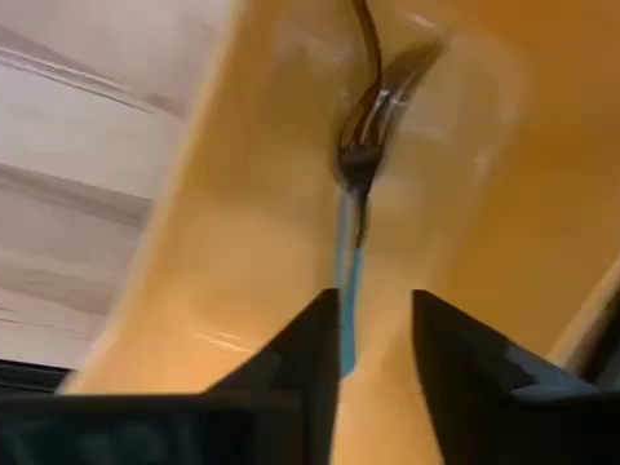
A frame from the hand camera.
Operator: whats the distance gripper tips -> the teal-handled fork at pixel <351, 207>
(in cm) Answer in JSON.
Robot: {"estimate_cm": 9.2}
